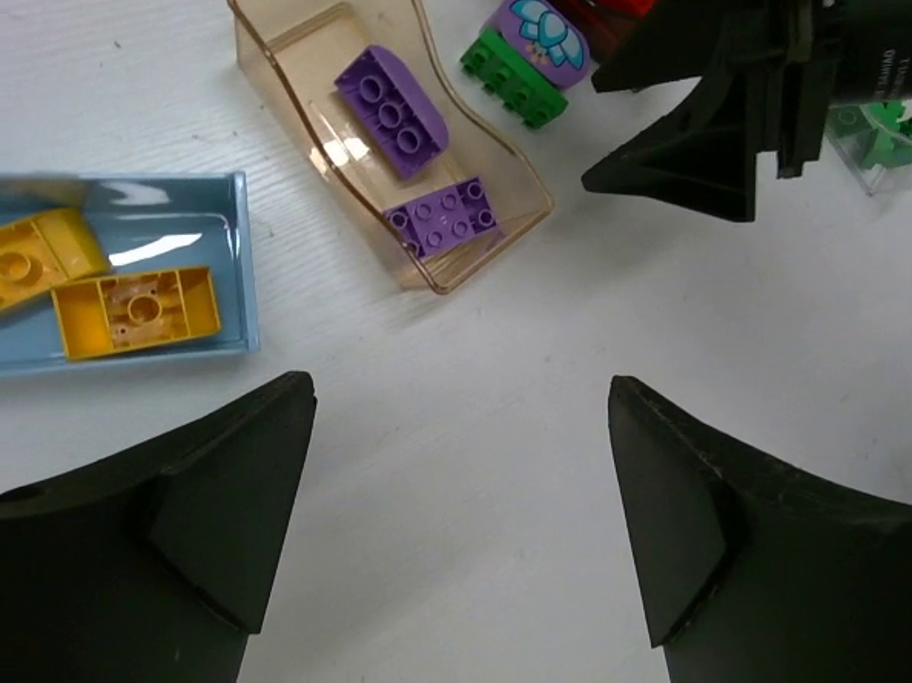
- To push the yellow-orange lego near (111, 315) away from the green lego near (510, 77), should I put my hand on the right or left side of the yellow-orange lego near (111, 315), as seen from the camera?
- Right.
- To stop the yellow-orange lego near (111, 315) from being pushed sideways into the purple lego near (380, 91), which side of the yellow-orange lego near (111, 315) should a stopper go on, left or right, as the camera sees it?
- Right.
